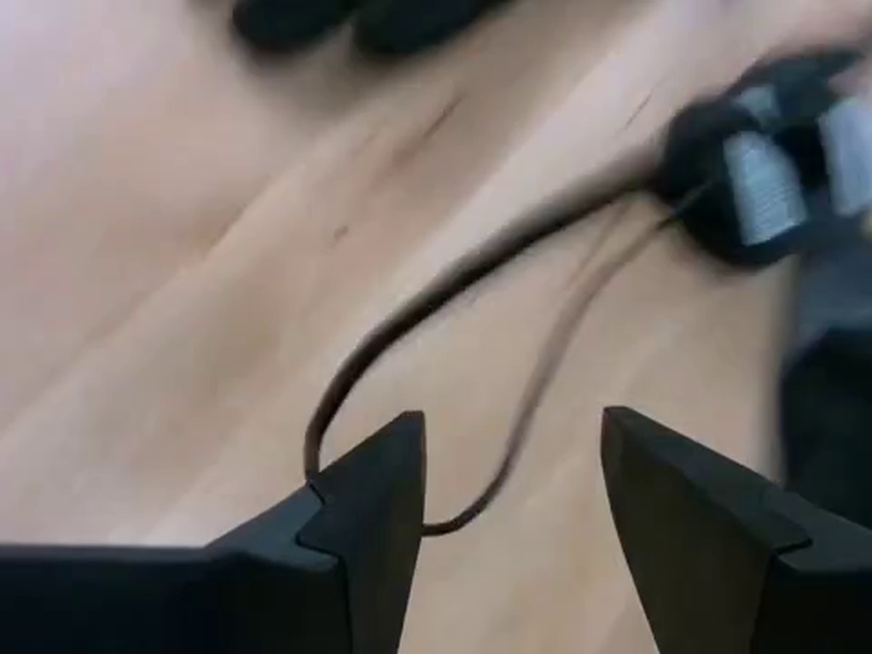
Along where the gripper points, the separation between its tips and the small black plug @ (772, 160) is 4.3 in.
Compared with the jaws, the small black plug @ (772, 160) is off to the right.
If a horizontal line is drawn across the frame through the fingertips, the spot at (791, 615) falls below it.
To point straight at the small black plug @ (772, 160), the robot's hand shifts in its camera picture up.
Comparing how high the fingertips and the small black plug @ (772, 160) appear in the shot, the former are lower.
